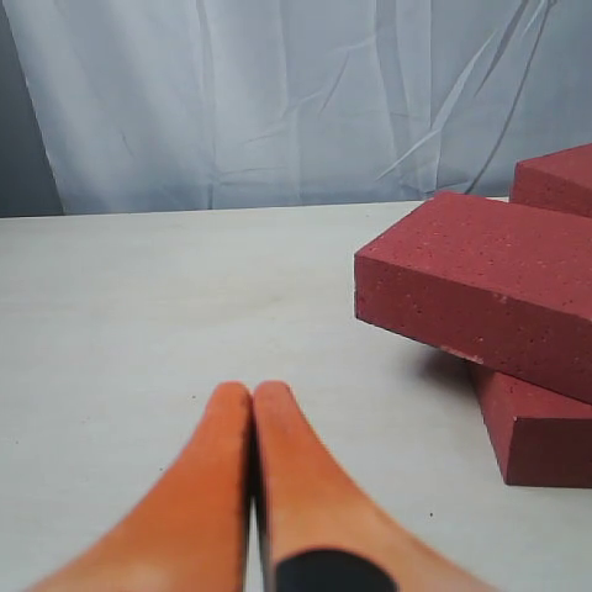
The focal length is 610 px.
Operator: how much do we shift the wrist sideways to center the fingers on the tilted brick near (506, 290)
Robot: right: 13.1 centimeters
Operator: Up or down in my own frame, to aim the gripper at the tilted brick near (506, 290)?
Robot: down
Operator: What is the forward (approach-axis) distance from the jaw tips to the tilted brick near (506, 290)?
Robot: 18.6 centimeters
